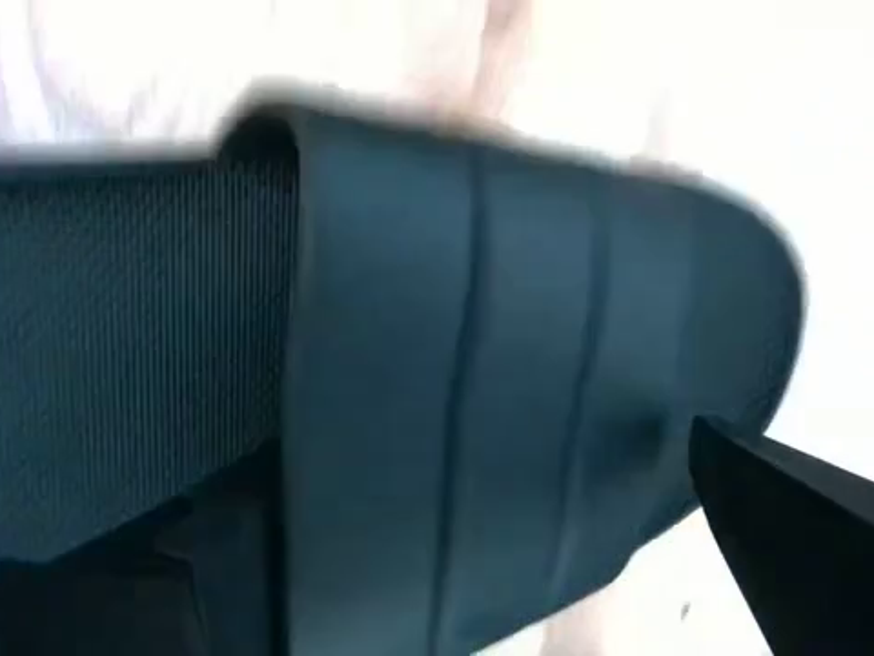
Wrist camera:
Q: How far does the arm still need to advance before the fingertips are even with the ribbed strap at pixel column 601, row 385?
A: 1.4 cm in the pointing direction.
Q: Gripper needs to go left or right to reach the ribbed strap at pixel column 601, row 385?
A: My answer: right.
